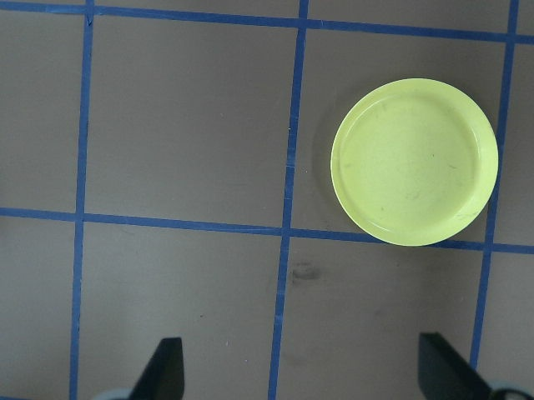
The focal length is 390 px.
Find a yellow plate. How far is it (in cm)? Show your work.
Position in the image: (414, 162)
Opposite edges: (354, 222), (474, 102)
Size in the image = sqrt((474 - 354)**2 + (222 - 102)**2) = 170 px
Real size ~ 18.7 cm
Distance from the camera = focal length * real size / size in the image = 390 * 18.7 / 170 = 42.9 cm
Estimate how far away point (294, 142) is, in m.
0.45
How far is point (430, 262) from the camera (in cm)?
45.4
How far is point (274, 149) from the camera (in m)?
0.45
